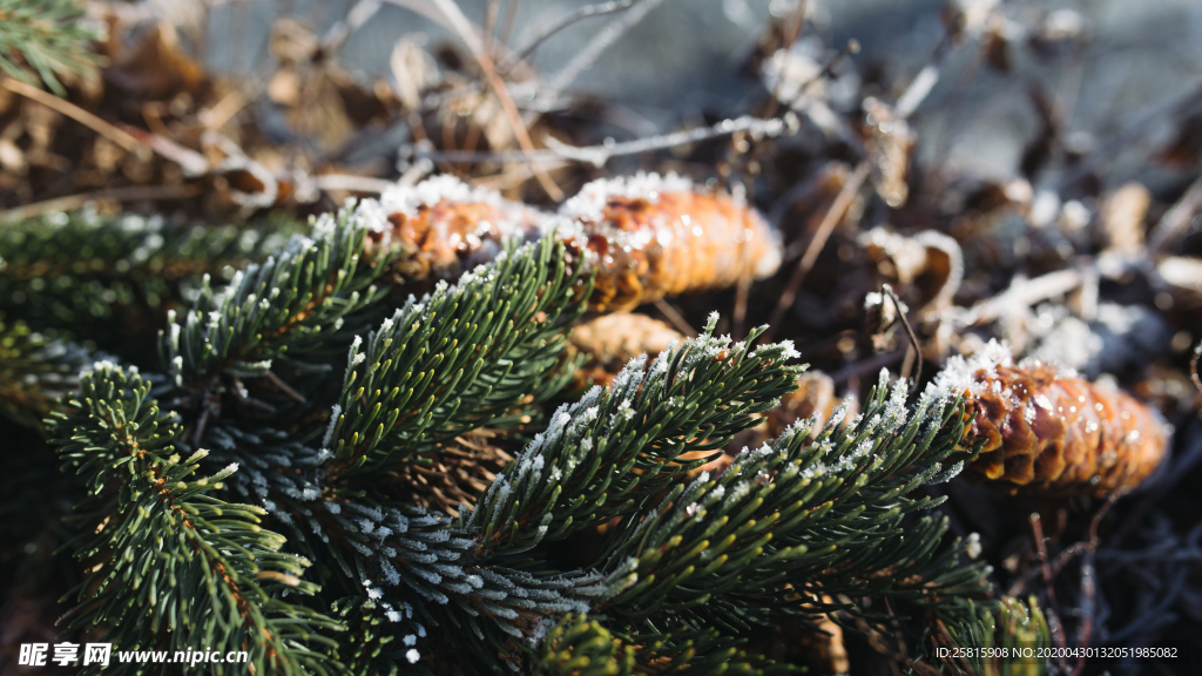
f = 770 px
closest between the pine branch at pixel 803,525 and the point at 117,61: the pine branch at pixel 803,525
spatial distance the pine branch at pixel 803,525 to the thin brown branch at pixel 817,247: 19.4 cm
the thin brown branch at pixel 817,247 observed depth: 37.6 cm
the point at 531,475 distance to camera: 22.4 cm
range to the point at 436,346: 24.1 cm
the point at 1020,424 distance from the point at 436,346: 19.0 cm
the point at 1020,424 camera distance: 25.0 cm
